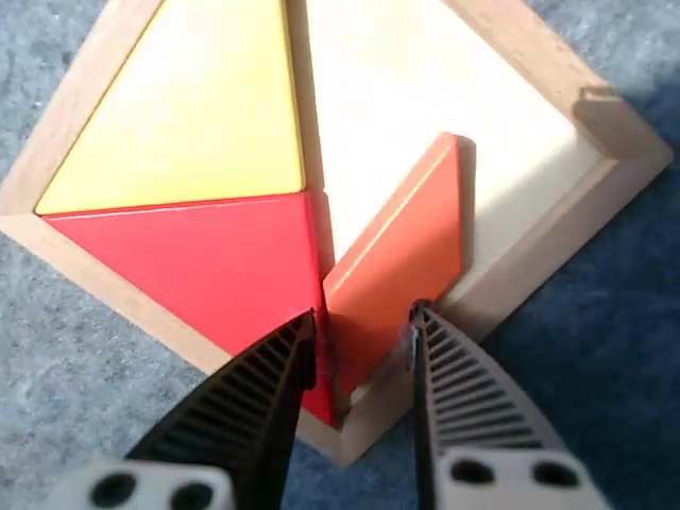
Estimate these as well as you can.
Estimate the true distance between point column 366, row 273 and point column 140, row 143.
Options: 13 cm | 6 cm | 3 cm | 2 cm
6 cm
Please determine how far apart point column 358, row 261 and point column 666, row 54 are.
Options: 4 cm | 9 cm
9 cm
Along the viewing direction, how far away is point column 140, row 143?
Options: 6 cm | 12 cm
12 cm
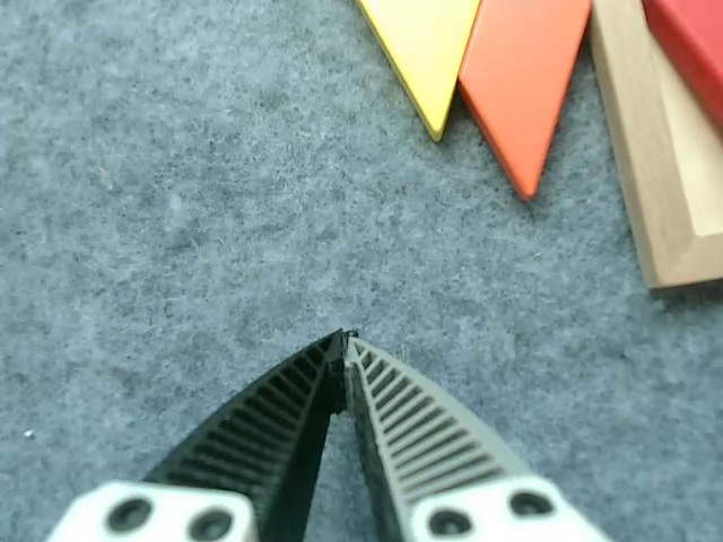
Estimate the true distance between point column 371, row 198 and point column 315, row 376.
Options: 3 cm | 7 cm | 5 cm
5 cm
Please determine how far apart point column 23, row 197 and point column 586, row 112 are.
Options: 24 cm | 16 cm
16 cm
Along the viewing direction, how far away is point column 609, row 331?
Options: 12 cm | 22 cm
12 cm
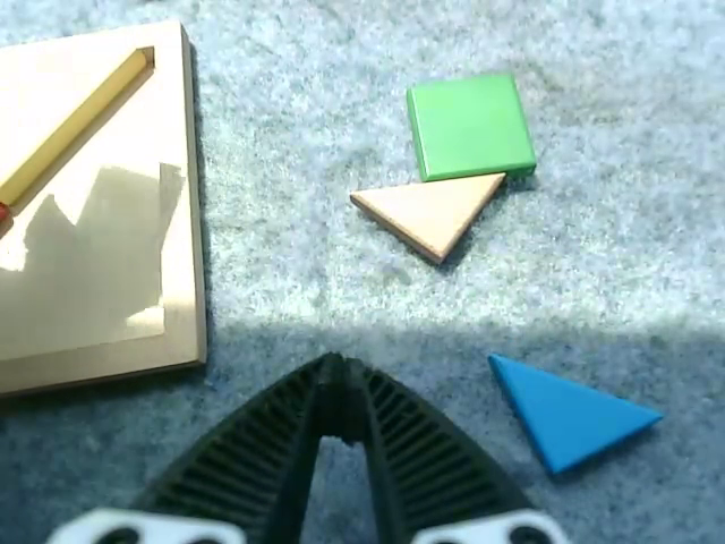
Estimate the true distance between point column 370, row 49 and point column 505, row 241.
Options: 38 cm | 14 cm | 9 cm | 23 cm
9 cm
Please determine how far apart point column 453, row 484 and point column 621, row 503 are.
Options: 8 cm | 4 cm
8 cm
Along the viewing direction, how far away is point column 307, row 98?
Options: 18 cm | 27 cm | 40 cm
18 cm
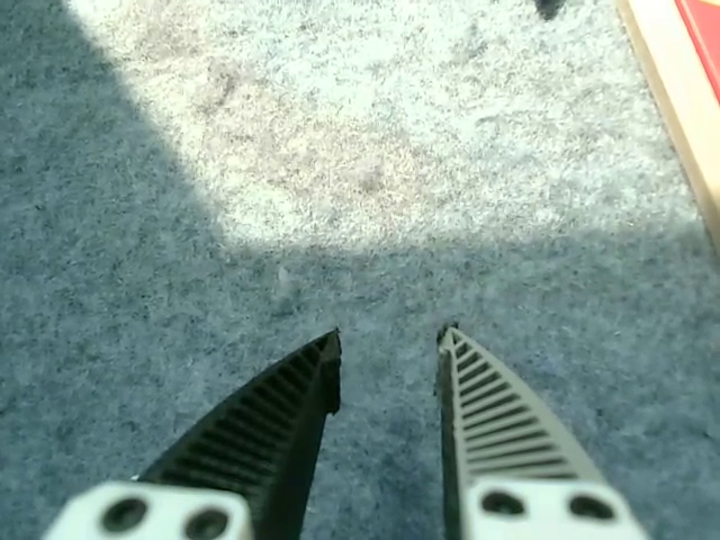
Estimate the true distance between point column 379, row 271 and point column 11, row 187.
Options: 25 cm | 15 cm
15 cm
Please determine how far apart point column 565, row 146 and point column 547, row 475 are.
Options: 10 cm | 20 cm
10 cm
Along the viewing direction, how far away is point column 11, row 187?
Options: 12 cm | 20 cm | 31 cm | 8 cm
20 cm
